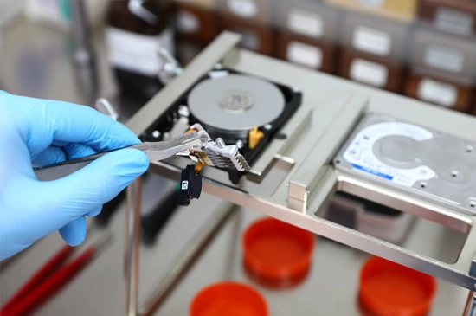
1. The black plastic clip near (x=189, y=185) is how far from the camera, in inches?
about 24.3 in
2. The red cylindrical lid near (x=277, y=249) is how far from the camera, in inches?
about 32.3 in
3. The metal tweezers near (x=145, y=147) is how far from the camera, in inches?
about 24.8 in
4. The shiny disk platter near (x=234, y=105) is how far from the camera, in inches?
about 26.9 in
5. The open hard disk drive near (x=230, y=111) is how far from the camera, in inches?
about 26.7 in
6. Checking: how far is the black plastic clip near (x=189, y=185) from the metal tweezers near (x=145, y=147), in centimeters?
about 3.8 cm
